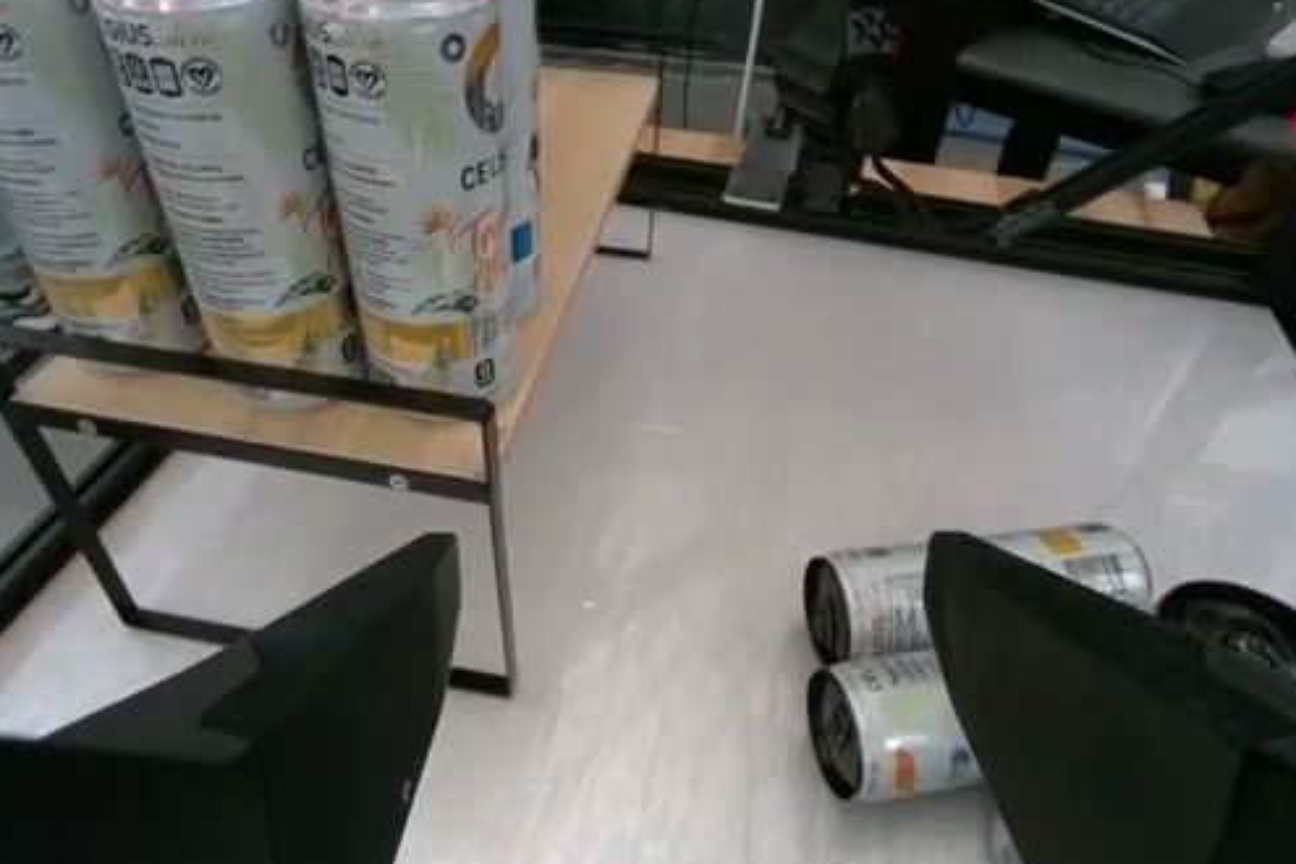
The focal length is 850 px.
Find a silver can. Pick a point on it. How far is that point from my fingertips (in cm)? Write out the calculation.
Where the fingertips would meet: pixel (686, 565), depth ≈ 11.0 cm
Silver can: pixel (894, 752), depth ≈ 33.5 cm
Ahead = object depth − fingertip depth = 33.5 − 11.0 = 22.5 cm
Right of the fingertips ≈ 10.4 cm
Down from the fingertips ≈ 11.4 cm
Distance = √(ahead² + right² + down²) = √(22.5² + 10.4² + 11.4²) = 27.3 cm
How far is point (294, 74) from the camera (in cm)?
25.1
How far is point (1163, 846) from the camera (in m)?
0.065
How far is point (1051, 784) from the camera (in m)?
0.079
